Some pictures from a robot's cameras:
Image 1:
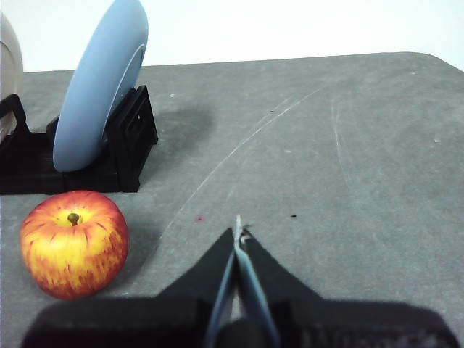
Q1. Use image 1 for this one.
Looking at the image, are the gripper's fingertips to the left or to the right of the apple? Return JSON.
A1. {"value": "right"}

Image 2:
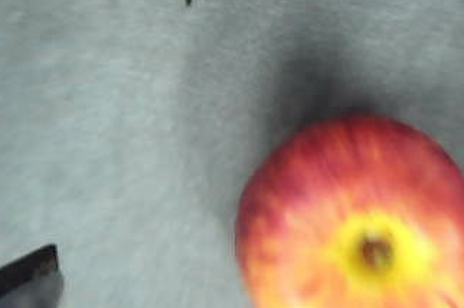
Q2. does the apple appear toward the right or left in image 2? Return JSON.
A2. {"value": "right"}

